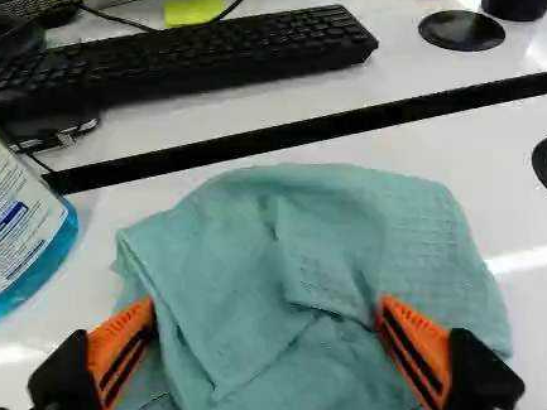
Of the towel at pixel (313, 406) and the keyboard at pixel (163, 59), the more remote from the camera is the keyboard.
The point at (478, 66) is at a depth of thirty-three centimetres.
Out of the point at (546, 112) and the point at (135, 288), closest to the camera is the point at (135, 288).
